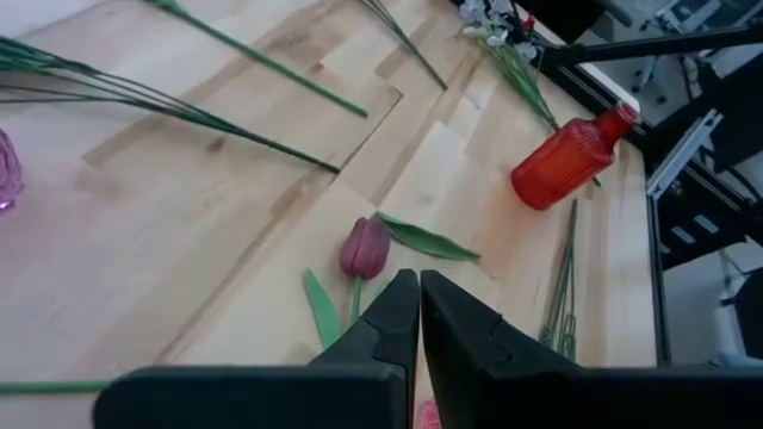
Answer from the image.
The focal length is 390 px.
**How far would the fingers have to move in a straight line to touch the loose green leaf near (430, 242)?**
roughly 22 centimeters

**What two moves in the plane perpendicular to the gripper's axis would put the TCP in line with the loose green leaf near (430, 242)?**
right: 3 centimeters, then down: 8 centimeters

